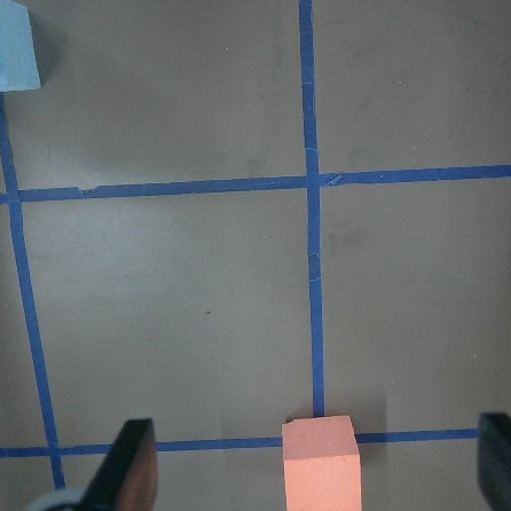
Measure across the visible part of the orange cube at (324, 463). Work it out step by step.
True span ≈ 6.0 cm
Edges: (285, 466), (359, 462)
Span in the image = √((359 − 285)² + (466 − 462)²) = 74 px
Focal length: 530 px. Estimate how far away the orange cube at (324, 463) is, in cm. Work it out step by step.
Depth = focal length × true span ÷ span in the image = 530 × 6.0 ÷ 74 = 43.0 cm
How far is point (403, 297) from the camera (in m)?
0.457
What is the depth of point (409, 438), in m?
0.490
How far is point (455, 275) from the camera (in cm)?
45.2
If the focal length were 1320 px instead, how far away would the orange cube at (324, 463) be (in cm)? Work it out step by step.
Depth = focal length × true span ÷ span in the image = 1320 × 6.0 ÷ 74 = 107.0 cm
